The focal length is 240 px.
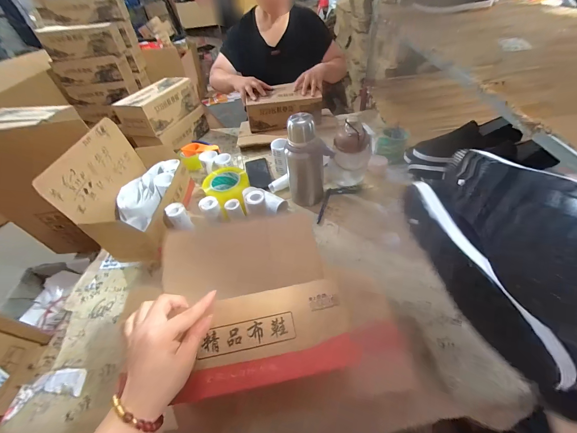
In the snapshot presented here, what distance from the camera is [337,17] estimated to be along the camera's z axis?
86.01 inches

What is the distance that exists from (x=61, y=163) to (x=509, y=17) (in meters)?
1.427

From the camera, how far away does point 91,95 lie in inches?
51.23

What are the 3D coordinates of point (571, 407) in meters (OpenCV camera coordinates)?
(0.256, 0.173, 0.220)

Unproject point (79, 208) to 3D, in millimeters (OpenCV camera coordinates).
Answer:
(-472, -18, 549)

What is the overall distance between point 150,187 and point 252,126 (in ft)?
1.621

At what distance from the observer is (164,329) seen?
0.274 m

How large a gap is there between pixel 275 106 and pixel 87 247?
3.499 ft

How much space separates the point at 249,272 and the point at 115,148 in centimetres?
53.7

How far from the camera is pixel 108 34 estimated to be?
119.2 centimetres

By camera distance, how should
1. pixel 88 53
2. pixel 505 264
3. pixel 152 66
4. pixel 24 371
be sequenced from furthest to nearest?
1. pixel 152 66
2. pixel 88 53
3. pixel 24 371
4. pixel 505 264

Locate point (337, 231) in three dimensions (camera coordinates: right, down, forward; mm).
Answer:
(128, 40, 633)

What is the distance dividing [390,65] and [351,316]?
1.395 metres

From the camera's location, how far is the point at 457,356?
44.4 cm

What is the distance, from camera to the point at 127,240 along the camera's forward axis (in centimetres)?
54.7

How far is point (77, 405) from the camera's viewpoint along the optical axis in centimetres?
43.3

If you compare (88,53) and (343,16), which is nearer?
(88,53)

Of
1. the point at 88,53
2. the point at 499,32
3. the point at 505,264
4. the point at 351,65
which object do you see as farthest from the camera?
the point at 351,65

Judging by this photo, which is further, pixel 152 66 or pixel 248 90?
pixel 152 66

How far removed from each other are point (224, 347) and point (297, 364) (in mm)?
93

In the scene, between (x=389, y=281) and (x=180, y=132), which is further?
(x=180, y=132)

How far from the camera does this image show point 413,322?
476 mm

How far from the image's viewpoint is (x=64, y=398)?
439 mm
